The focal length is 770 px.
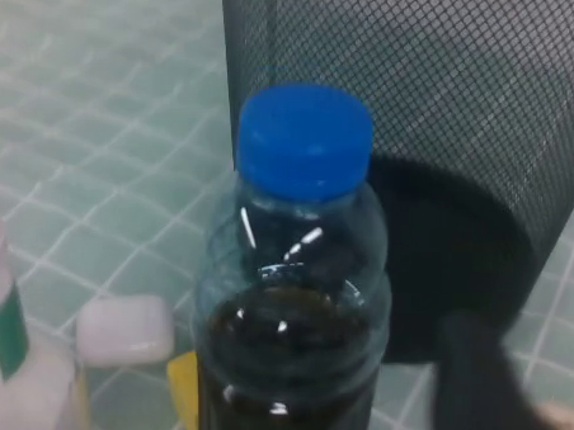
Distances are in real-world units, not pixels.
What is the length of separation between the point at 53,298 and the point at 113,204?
0.095 m

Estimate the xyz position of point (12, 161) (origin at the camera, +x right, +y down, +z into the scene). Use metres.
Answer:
(-0.217, -0.042, 0.607)

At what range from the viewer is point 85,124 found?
642 mm

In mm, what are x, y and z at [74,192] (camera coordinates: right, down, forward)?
(-162, -17, 585)

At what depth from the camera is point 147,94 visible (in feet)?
2.209

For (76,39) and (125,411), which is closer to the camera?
(125,411)

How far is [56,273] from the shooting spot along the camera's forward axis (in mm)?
527

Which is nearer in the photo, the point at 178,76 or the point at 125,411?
the point at 125,411

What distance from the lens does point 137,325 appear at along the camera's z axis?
1.510ft

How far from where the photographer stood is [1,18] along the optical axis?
74.6 centimetres

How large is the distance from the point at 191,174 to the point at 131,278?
0.370 feet

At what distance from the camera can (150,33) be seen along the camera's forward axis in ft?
2.419

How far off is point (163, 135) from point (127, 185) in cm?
6.6

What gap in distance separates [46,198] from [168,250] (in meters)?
0.110

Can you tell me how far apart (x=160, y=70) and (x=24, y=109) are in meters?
0.124

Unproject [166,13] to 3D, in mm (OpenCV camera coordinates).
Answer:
(-118, -199, 761)

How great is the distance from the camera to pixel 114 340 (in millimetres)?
452

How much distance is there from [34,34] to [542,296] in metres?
0.510

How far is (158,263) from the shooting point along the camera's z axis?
53.6cm

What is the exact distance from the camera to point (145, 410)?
1.420ft
